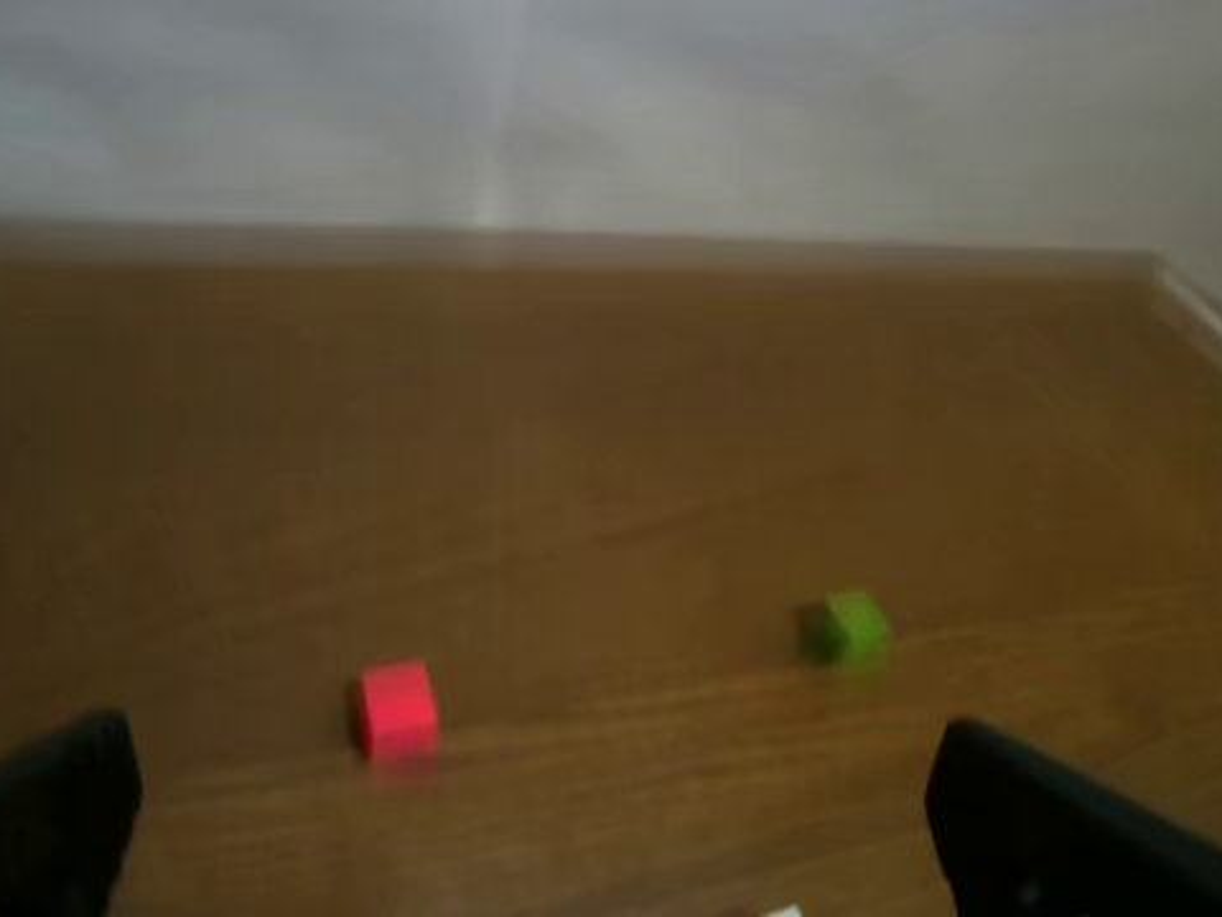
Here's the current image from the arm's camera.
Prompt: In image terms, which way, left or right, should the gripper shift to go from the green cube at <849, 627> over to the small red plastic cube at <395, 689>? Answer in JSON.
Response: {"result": "left"}

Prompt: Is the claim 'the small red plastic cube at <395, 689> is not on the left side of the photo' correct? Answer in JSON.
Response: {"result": "no"}

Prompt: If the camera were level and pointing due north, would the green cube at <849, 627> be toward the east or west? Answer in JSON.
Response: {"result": "east"}

